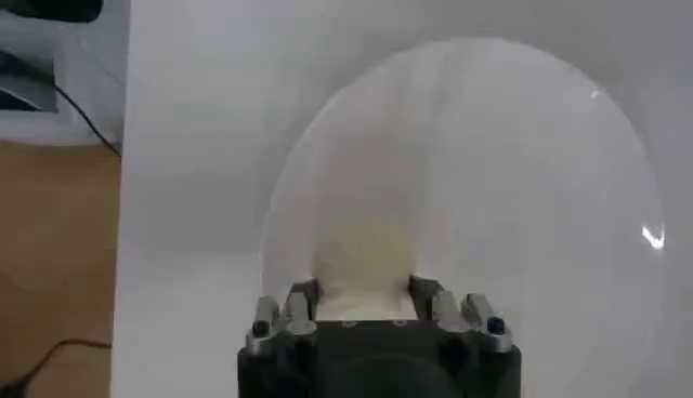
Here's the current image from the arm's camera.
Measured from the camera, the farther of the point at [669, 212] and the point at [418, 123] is the point at [669, 212].
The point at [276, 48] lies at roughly 24.2 centimetres from the camera.
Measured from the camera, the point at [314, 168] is 23.4 centimetres away.
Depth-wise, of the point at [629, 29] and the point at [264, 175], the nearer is the point at [264, 175].
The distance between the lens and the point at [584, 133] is 26.6 centimetres.
